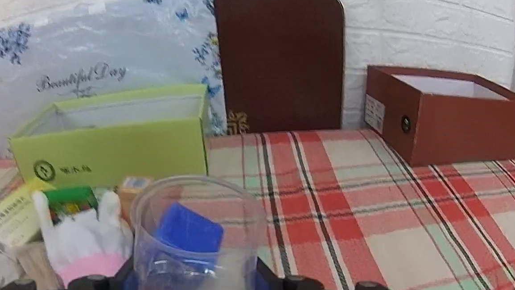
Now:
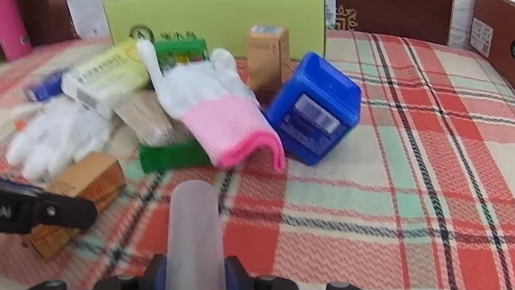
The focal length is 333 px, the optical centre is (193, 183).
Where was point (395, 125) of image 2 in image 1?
[268, 244]
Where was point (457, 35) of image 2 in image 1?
[352, 113]
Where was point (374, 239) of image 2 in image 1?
out of view
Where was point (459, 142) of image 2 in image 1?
[335, 247]
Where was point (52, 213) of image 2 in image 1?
out of view
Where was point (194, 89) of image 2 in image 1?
[75, 249]
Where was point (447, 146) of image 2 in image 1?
[321, 256]
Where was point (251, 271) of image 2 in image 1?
out of view
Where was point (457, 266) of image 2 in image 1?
out of view
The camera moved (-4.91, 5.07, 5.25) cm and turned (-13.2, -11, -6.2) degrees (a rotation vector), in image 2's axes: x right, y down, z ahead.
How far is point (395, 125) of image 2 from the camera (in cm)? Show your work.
Match in image 1: (268, 244)
Lens distortion: too large to triangulate
Estimated depth ~ 25.7 cm
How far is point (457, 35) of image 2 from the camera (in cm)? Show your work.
Match in image 1: (352, 113)
Lens distortion: too large to triangulate
Estimated depth ~ 37.9 cm
